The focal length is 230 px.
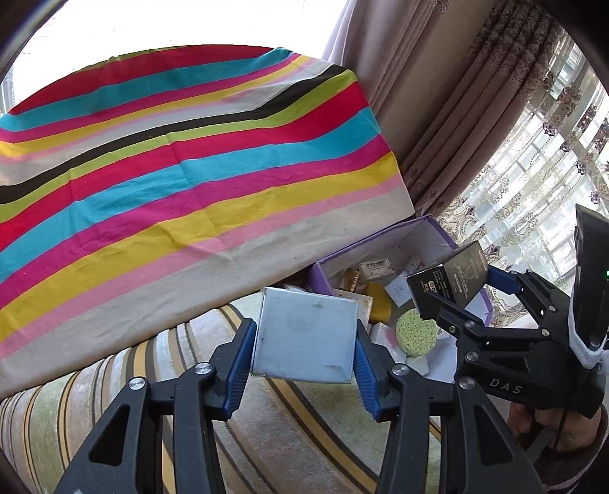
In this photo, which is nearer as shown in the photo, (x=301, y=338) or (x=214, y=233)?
(x=301, y=338)

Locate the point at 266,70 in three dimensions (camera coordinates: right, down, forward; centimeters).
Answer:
(-9.1, -52.6, 47.4)

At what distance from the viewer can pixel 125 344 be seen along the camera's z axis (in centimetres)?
16.6

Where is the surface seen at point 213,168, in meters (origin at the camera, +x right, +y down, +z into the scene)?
(-0.128, -0.140, 0.310)

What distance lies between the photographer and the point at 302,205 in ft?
1.05

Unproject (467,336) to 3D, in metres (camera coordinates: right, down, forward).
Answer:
(0.098, 0.043, 0.108)

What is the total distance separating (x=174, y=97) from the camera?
40.2cm

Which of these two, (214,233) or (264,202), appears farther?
(264,202)

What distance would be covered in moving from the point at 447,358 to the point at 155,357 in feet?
1.40

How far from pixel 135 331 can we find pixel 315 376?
0.18 meters

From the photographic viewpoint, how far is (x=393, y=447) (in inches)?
1.78

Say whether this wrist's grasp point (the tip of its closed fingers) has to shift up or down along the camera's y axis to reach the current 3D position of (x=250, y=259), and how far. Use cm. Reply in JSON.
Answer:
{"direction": "up", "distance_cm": 3.9}

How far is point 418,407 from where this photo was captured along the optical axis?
57 mm

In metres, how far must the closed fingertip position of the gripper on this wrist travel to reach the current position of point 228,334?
0.06

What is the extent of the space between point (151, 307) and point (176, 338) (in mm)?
58

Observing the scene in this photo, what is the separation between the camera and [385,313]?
36.1 centimetres

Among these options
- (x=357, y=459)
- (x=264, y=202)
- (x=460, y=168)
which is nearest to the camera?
(x=357, y=459)

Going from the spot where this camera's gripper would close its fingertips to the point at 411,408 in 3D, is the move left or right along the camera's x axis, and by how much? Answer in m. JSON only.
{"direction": "right", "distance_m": 0.035}

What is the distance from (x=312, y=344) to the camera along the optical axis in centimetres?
9.8

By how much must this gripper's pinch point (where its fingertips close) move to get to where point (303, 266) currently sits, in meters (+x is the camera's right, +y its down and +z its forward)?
(0.004, -0.030, 0.139)

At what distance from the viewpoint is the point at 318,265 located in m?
0.26

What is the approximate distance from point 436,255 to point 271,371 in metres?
0.45

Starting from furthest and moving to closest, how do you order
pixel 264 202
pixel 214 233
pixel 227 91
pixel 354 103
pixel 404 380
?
1. pixel 227 91
2. pixel 354 103
3. pixel 264 202
4. pixel 214 233
5. pixel 404 380

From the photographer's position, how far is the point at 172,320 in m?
0.19

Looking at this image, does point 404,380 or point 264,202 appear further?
point 264,202

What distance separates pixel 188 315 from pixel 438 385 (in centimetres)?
20.6

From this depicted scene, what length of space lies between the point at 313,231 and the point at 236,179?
0.13 meters
